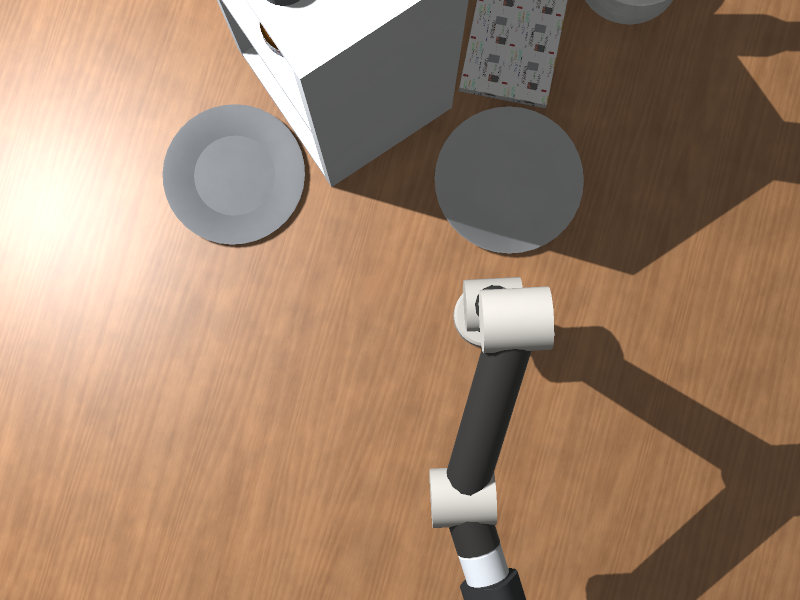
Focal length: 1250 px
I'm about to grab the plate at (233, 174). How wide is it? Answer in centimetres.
Roughly 22 centimeters
